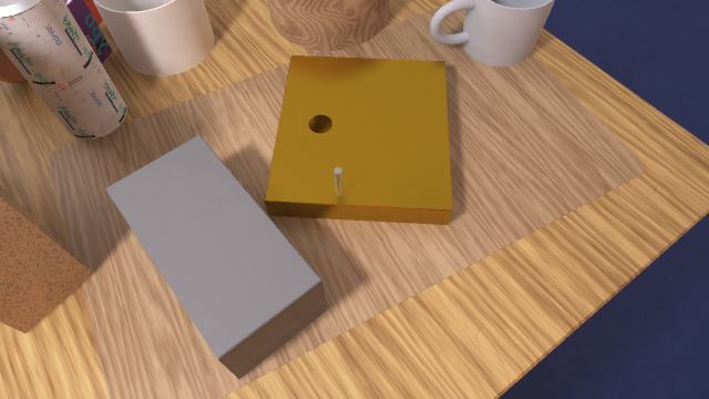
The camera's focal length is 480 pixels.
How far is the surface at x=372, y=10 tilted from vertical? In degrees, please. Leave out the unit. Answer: 1
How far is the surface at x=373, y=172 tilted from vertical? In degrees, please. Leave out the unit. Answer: 90
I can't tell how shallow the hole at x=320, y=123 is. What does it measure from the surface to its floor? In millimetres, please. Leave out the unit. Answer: 19
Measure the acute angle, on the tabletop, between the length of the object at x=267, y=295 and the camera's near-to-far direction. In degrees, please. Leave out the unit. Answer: 39
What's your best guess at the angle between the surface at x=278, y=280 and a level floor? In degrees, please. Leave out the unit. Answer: 0
